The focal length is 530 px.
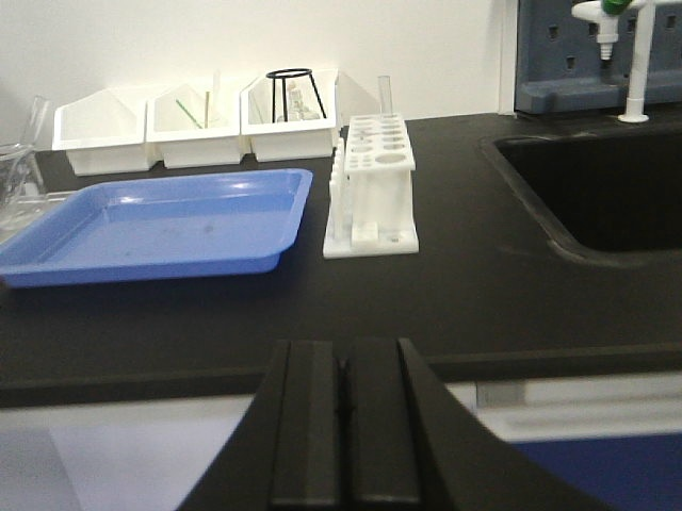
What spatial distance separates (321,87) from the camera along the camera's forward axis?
1.018m

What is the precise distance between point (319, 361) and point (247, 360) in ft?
1.037

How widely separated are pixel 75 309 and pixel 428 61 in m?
0.781

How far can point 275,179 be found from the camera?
2.367 feet

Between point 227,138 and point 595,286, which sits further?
point 227,138

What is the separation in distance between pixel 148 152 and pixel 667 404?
2.623 feet

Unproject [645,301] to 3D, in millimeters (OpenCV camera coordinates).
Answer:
(247, 51, 427)

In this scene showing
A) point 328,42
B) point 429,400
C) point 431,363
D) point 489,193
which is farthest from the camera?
point 328,42

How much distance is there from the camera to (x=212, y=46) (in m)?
1.015

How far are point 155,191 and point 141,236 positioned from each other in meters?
0.117

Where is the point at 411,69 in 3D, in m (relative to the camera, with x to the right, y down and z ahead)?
(0.141, -0.330, 1.022)

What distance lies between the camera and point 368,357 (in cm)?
11.0

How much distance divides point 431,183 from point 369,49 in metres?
0.416

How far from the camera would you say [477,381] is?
0.395 m

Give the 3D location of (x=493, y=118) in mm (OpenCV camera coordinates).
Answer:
(294, -230, 1001)

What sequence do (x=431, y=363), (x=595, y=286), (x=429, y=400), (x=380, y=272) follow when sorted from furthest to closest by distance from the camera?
(x=380, y=272)
(x=595, y=286)
(x=431, y=363)
(x=429, y=400)

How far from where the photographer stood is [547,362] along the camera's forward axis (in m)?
0.383

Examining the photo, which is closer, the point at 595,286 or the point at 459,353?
the point at 459,353

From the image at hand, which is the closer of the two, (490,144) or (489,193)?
(489,193)

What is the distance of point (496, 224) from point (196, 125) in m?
0.681

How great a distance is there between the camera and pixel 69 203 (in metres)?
0.694

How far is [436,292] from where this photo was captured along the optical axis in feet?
1.536

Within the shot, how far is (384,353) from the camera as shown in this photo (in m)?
0.112
